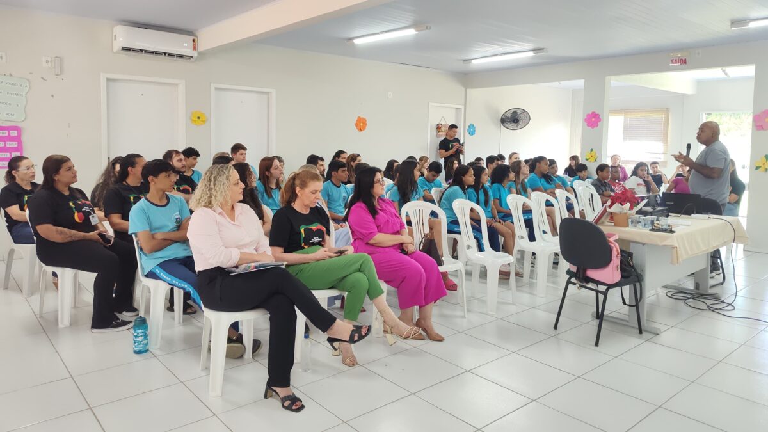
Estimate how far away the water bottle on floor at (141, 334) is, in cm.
299.6
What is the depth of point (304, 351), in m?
2.865
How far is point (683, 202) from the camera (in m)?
4.723
